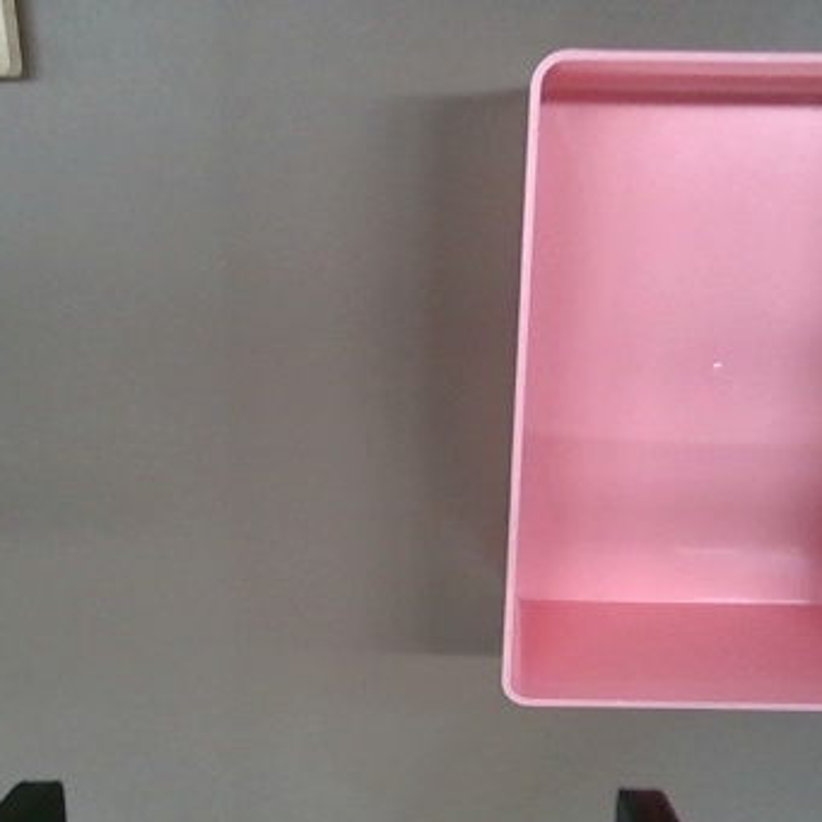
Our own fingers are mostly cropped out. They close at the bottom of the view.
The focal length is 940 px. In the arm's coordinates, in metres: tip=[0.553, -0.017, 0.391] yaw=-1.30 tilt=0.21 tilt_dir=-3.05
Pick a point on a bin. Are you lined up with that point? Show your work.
Bin: at (755, 68)
Going straight down, the gripper lands at: (409, 354)
Gap right in the picture ≈ 0.153 m
Gap up in the picture ≈ 0.142 m
Picture right, in the arm's axes = (cos(yaw), sin(yaw)) = (cos(-1.30), sin(-1.30)) = (0.267, -0.964)
Picture up, in the arm's axes = (-sin(yaw), cos(yaw)) = (0.964, 0.267)
Move = gap right * picture right + gap up * picture up = 0.153 * (0.267, -0.964) + 0.142 * (0.964, 0.267) = (0.178, -0.110) m
New position = tip + move = (0.553, -0.017) + (0.178, -0.110) = (0.731, -0.127) m
Length of the move = sqrt(0.178^2 + (-0.110)^2) = 0.209 m
Lined up (within 0.02 m)? 0.209 >= 0.02, so no
